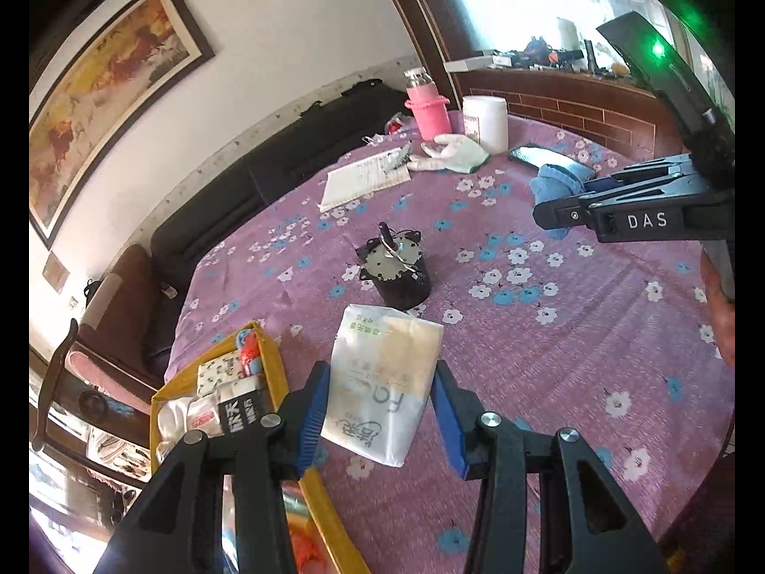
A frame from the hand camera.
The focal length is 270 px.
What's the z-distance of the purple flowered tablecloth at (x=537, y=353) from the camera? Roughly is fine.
8 inches
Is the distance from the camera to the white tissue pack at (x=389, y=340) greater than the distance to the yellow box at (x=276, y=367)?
No
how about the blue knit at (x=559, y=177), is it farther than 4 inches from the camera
Yes
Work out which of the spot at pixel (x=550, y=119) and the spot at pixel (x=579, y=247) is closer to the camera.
The spot at pixel (x=579, y=247)
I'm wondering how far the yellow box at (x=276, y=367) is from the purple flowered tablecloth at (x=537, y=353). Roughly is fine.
10 inches
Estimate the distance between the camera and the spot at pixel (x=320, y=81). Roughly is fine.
49 inches
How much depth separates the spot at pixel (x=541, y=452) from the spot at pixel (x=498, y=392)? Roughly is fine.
5 inches
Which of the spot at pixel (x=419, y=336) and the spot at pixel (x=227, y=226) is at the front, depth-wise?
The spot at pixel (x=419, y=336)
